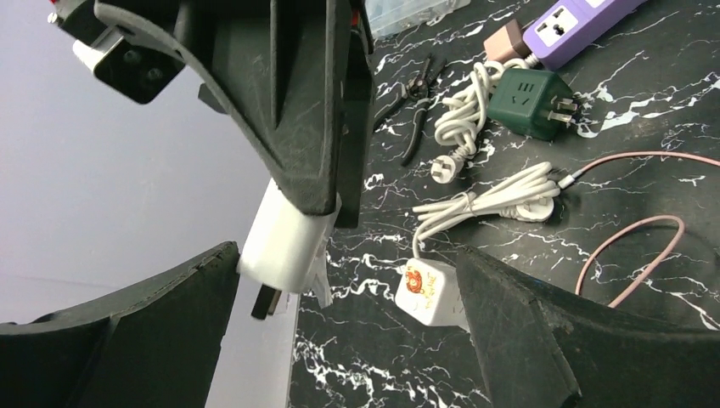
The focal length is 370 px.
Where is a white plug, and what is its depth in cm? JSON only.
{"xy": [446, 167], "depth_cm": 44.7}
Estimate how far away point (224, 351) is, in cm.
63.8
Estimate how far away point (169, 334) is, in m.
0.092
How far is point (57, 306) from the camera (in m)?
0.504
